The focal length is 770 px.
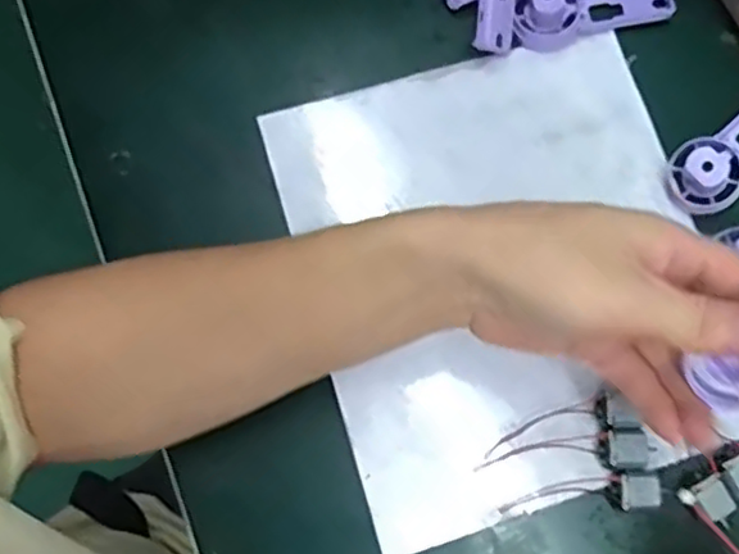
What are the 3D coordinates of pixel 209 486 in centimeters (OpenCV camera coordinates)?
(-7.4, 10.1, 37.8)

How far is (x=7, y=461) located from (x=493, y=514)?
21.5 cm

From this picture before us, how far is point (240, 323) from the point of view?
1.030 ft

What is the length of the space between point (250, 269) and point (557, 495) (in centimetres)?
18.6

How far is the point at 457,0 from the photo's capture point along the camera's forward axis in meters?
0.45

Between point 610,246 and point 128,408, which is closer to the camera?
point 610,246

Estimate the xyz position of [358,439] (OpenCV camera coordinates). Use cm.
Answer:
(-0.4, 8.1, 38.3)

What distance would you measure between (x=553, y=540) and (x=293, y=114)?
0.870ft

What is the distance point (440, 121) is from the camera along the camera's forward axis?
1.406 ft

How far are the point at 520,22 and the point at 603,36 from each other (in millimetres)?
50

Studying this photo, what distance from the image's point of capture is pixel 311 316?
0.31 metres

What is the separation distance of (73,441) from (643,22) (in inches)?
14.71

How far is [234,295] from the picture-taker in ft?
1.03

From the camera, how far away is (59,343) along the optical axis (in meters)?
0.33

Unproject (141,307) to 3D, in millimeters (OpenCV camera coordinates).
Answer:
(-90, 13, 326)

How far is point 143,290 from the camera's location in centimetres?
32.9

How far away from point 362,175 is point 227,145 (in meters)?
0.09

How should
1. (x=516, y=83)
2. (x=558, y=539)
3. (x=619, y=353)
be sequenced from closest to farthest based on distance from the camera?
(x=619, y=353), (x=558, y=539), (x=516, y=83)

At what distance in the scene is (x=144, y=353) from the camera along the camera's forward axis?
12.77 inches

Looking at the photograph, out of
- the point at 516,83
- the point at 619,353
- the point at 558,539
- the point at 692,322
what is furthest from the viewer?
the point at 516,83

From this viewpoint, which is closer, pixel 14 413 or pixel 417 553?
pixel 14 413

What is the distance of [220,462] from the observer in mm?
381

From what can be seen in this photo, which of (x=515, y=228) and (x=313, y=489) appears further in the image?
(x=313, y=489)
